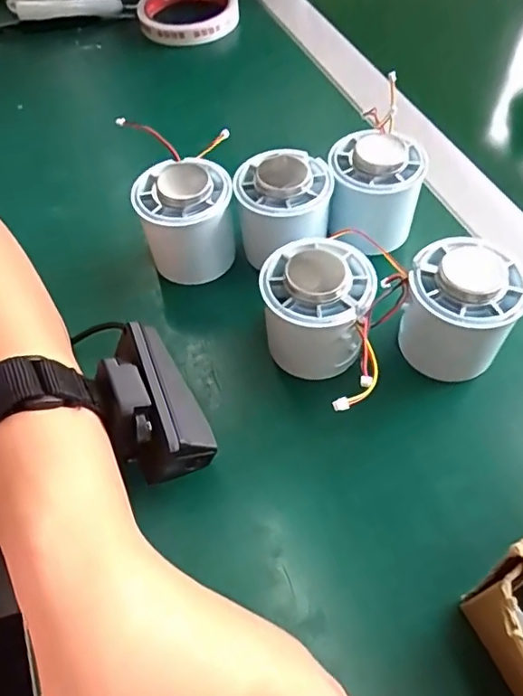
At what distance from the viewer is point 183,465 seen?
0.786ft

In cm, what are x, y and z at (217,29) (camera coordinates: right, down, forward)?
(-3.9, -28.6, 49.2)

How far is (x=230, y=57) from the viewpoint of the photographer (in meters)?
0.510

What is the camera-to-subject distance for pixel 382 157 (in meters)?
0.308

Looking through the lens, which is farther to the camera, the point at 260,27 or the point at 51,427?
the point at 260,27

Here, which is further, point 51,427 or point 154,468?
point 154,468

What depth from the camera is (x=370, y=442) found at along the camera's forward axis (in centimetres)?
27.1

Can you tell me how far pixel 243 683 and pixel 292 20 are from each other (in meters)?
0.618

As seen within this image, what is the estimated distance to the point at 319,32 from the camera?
23.85 inches

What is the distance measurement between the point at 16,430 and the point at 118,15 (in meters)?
0.481

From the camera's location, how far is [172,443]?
0.226 meters

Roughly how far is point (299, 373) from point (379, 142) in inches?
5.52

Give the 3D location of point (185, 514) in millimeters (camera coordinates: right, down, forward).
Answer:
(-34, 74, 245)

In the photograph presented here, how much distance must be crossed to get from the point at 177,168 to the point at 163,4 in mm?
325

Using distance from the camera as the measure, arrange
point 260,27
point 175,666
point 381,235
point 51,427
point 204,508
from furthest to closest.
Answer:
point 260,27 → point 381,235 → point 204,508 → point 51,427 → point 175,666

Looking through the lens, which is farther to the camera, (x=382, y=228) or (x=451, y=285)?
(x=382, y=228)

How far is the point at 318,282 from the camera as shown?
253 millimetres

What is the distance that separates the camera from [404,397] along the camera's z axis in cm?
28.6

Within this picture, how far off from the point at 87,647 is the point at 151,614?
0.063ft

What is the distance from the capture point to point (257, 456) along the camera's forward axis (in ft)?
0.883

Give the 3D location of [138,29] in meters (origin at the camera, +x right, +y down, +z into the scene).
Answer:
(-0.118, -0.306, 0.528)

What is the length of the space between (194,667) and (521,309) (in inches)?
7.84

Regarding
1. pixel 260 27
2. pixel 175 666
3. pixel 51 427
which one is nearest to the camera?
pixel 175 666
